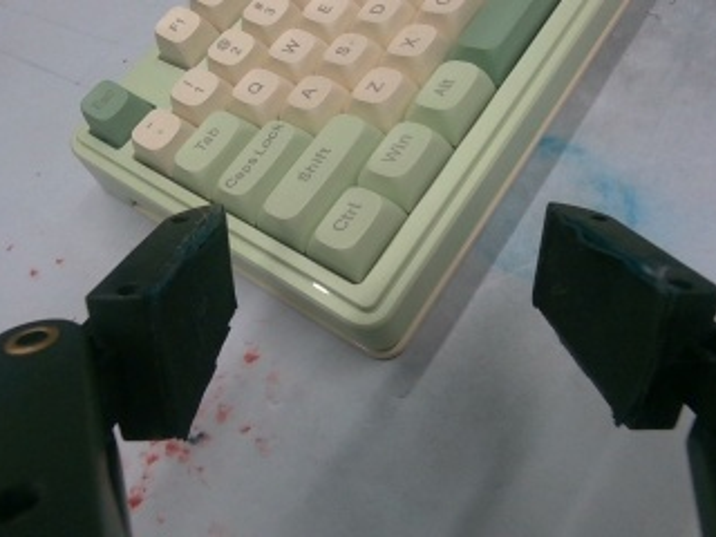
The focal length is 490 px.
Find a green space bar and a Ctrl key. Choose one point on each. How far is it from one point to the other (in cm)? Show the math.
Green space bar: at (506, 23), depth ≈ 13.8 cm
Ctrl key: at (361, 222), depth ≈ 12.1 cm
Offset across the image ≈ 7.2 cm
Depth offset = 13.8 − 12.1 = 1.7 cm
Total distance = √(offset across the image² + depth offset²) = √(7.2² + 1.7²) = 7.4 cm
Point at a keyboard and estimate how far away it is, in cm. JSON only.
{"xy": [338, 117], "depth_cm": 13.9}
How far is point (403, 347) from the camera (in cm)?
13.2
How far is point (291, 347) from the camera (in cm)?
14.3
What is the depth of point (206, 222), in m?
0.098
